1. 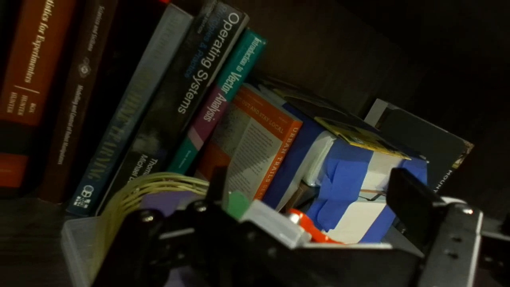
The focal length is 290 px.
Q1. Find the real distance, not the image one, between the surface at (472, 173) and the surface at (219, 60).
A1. 58.3 cm

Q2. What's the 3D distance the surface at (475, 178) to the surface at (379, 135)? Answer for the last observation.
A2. 36.1 cm

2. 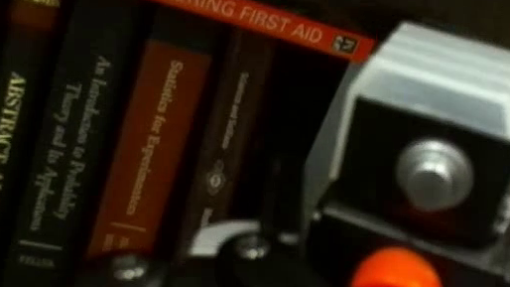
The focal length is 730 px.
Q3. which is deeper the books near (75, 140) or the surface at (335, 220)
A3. the books near (75, 140)

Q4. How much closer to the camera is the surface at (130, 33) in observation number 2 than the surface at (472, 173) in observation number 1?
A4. 25.5 cm

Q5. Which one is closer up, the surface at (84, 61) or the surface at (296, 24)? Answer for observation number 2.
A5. the surface at (296, 24)

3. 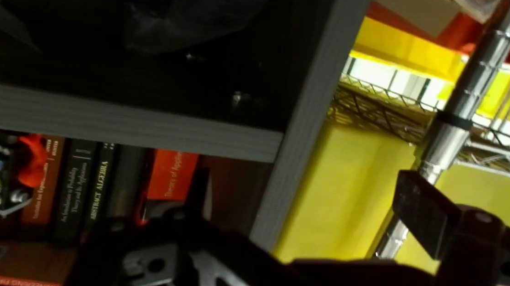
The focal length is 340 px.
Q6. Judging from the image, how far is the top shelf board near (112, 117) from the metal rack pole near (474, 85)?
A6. 29.9 cm

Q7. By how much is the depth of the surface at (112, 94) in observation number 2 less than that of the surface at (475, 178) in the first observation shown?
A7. 24.7 cm

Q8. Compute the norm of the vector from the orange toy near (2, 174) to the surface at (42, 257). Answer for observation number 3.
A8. 21.7 cm

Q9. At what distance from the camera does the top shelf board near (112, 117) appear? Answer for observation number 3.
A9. 19.0 cm

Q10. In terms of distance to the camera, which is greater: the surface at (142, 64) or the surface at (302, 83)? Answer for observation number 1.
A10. the surface at (302, 83)

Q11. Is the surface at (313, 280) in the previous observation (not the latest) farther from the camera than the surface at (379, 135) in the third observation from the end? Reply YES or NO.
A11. NO

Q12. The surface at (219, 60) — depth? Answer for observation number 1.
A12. 25.3 cm

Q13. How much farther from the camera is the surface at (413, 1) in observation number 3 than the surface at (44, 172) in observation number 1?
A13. 14.8 cm

